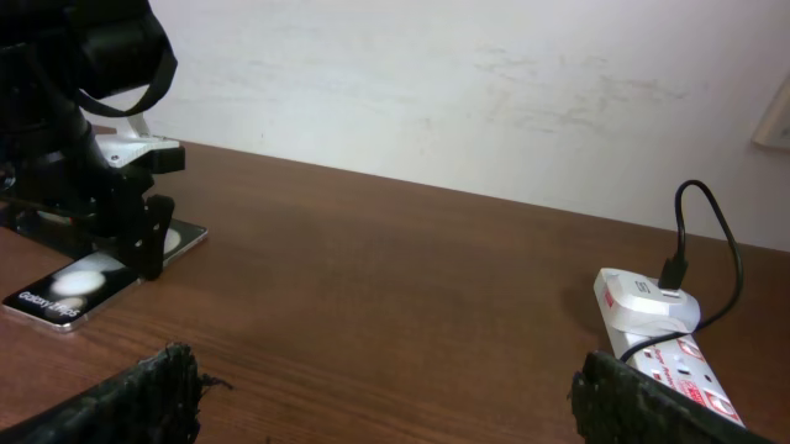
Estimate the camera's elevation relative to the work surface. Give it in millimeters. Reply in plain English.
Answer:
The camera is 247 mm above the work surface.
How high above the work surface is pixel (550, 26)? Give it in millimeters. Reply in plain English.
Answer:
Pixel (550, 26) is 243 mm above the work surface.
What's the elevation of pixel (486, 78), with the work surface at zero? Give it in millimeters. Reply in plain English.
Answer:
Measured up from the work surface, pixel (486, 78) is at 169 mm.
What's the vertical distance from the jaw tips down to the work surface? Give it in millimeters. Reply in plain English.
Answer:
The fingertips are 171 mm off the work surface.
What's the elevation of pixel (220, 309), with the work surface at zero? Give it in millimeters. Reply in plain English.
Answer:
Relative to the work surface, the height of pixel (220, 309) is 0 mm.
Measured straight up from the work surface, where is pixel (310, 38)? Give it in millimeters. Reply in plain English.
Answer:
Measured up from the work surface, pixel (310, 38) is at 190 mm.
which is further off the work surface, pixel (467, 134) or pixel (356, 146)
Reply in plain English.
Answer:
Of pixel (467, 134) and pixel (356, 146), pixel (467, 134) is higher.
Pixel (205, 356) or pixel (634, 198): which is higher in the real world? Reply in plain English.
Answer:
The one that's higher is pixel (634, 198).
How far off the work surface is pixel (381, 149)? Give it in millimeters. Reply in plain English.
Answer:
Pixel (381, 149) is 44 mm above the work surface.
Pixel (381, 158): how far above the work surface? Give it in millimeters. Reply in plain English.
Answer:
Pixel (381, 158) is 29 mm above the work surface.
